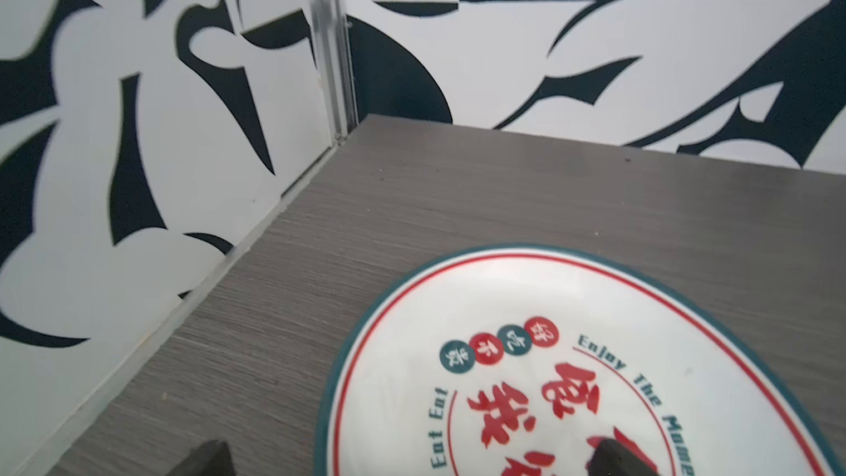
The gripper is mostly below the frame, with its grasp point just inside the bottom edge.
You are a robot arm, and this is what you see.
To be in line with the top plate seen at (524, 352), the fingertips should slide 6.2 cm to the right.
The approach-axis offset between the TCP and the top plate is 8.6 cm.
